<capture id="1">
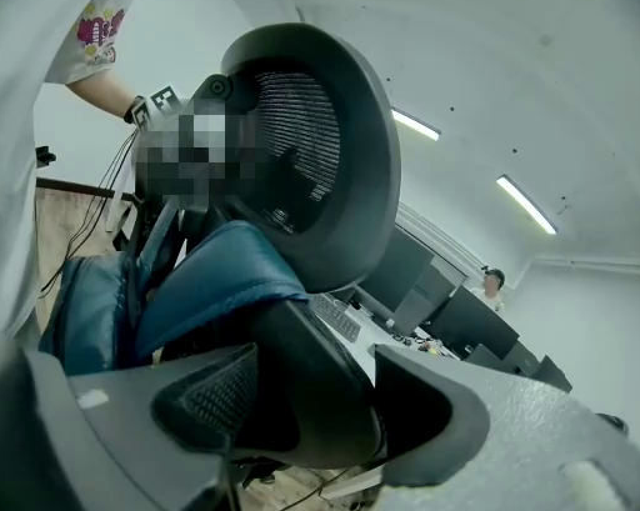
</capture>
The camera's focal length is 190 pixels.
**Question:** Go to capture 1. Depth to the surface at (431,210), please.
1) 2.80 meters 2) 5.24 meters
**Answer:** 1

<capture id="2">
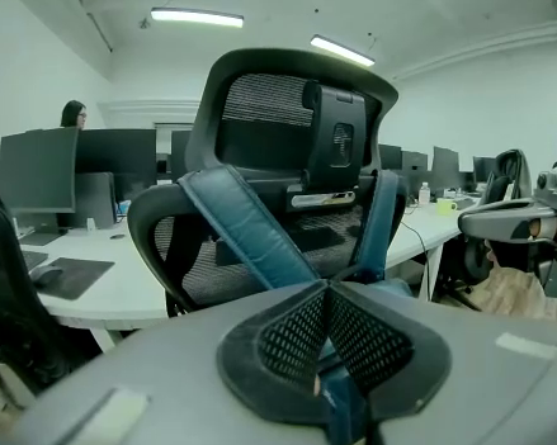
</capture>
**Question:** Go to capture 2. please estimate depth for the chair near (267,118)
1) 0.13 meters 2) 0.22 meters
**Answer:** 2

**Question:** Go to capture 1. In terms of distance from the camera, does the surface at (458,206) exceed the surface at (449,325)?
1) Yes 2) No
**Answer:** 1

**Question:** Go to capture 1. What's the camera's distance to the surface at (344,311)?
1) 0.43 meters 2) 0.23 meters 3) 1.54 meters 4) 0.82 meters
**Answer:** 4

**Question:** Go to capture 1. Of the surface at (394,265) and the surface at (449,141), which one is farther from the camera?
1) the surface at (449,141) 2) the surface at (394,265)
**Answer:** 1

